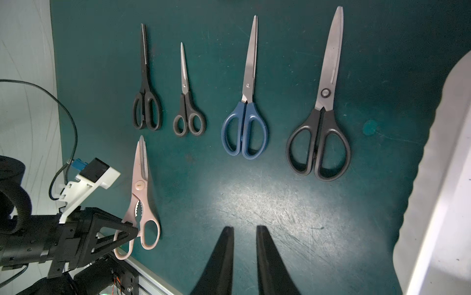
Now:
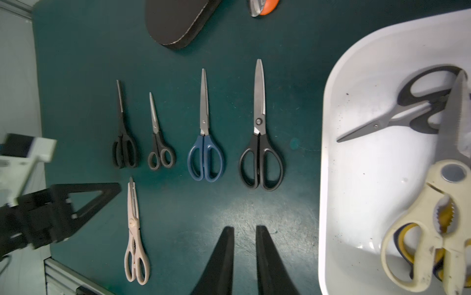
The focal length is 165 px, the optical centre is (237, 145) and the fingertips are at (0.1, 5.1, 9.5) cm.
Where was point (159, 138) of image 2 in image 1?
[189, 100]
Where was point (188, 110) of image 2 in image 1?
[229, 69]
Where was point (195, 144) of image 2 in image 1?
[234, 112]
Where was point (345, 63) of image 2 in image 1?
out of view
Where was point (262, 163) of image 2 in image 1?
[321, 146]
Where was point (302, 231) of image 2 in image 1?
[357, 233]
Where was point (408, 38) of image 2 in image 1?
out of view
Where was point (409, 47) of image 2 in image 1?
out of view
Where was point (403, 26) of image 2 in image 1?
out of view
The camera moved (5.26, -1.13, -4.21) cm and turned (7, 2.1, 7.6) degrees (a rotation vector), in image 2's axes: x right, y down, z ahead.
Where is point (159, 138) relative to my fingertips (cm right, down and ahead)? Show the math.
Same point in image 1: (189, 100)
Lens distortion: small
With the camera's turn undone = (189, 100) rotated by (-7, -2.1, -7.6) degrees = (179, 128)
Shift in x = 179 − 159 = 20 px
Pixels from centre = 179 − 237 = -58 px
Depth = (focal length × move right − pixels from centre × move ahead) / shift = (165 × 5.26 − (-58) × (-4.21)) / 20 = (867.9 − 244.18) / 20 = 623.72 / 20 = 31.2 cm
Right of the camera = (x − centre x) × depth / focal length = (159 − 237) × 31.2 / 165 = -14.7 cm
Down from the camera = (y − centre y) × depth / focal length = (138 − 145) × 31.2 / 165 = -1.3 cm
Offset = (right, down, depth) − fingertips = (-14.7, -1.3, 31.2) − (0.1, 5.1, 9.5) = (-14.8, -6.4, 21.7) cm
Would the fingertips close on that exact spot? no
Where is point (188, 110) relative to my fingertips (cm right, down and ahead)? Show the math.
Same point in image 1: (229, 69)
Lens distortion: small
With the camera's turn undone = (229, 69) rotated by (-7, -2.1, -7.6) degrees = (215, 94)
Shift in x = 215 − 188 = 27 px
Pixels from centre = 215 − 237 = -22 px
Depth = (focal length × move right − pixels from centre × move ahead) / shift = (165 × 5.26 − (-22) × (-4.21)) / 27 = (867.9 − 92.62) / 27 = 775.28 / 27 = 28.7 cm
Right of the camera ≈ -8.5 cm
Down from the camera ≈ -5.6 cm
Offset = (right, down, depth) − fingertips = (-8.5, -5.6, 28.7) − (0.1, 5.1, 9.5) = (-8.6, -10.7, 19.2) cm
Would the fingertips close on that exact spot? no
